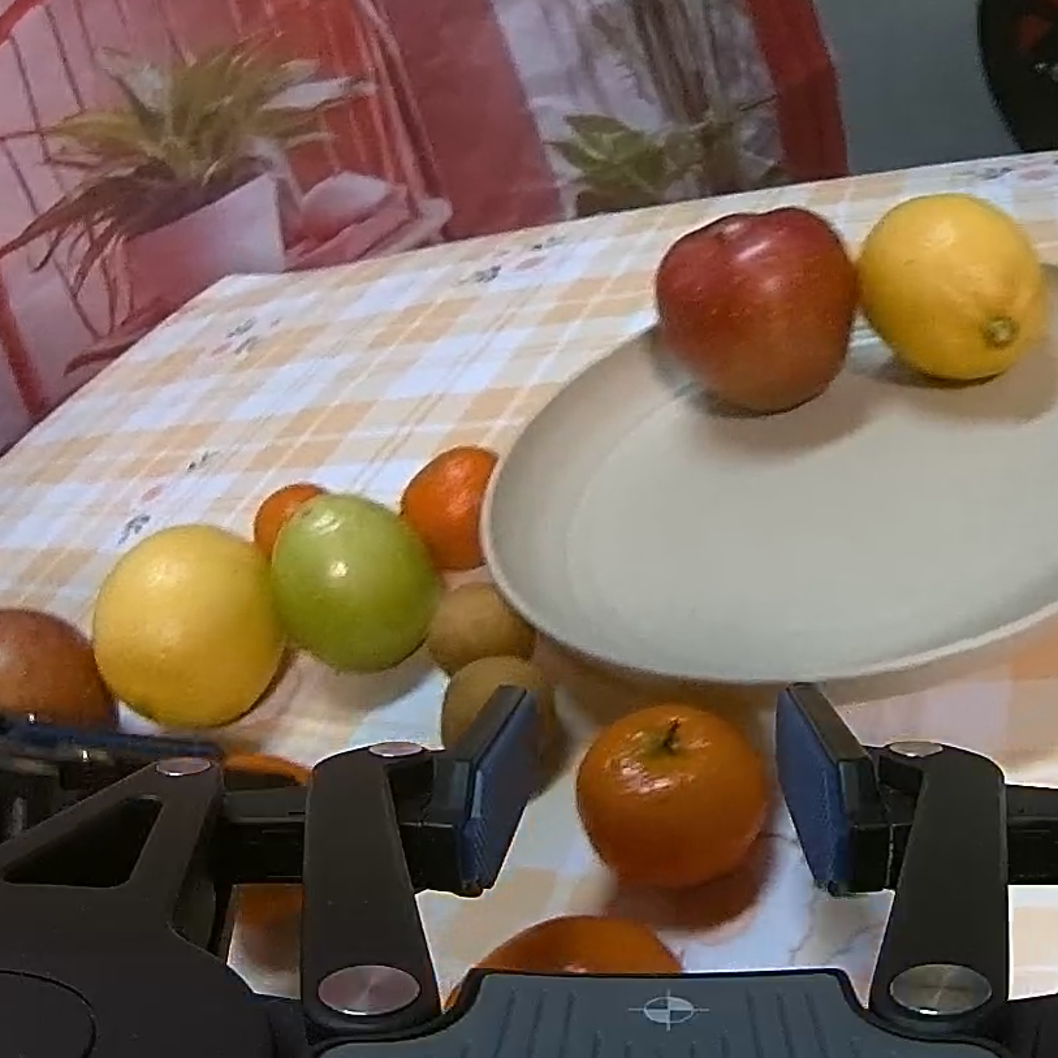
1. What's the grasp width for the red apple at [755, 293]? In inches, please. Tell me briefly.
To grasp the red apple at [755, 293], the gripper must open about 2.3 in.
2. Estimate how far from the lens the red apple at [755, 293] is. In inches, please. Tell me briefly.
The red apple at [755, 293] has a depth from the camera of 10.5 in.
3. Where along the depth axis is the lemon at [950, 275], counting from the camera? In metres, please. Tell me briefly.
The distance between the lens and the lemon at [950, 275] is 0.255 m.
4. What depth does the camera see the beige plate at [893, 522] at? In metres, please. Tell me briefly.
Relative to the camera, the beige plate at [893, 522] sits at a depth of 0.242 m.
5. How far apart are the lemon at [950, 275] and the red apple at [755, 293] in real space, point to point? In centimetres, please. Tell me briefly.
distance from the lemon at [950, 275] to the red apple at [755, 293] is roughly 5.5 cm
